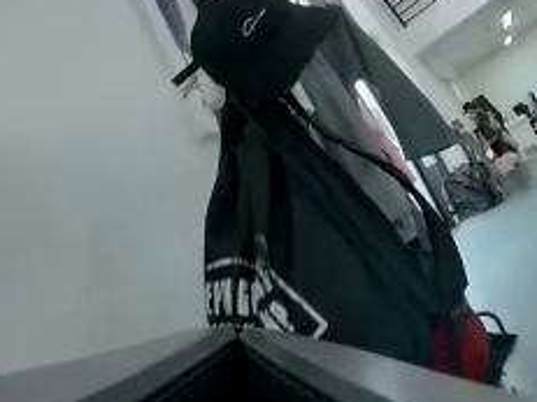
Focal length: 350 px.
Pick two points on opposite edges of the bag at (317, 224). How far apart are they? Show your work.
Actual size ≈ 31.4 cm
Endpoints: (209, 203), (456, 252)
Size in the image = sqrt((456 - 209)^2 + (252 - 203)^2) = 252 px
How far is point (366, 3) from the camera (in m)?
5.019
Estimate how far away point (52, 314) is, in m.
0.674
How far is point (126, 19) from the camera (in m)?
1.310
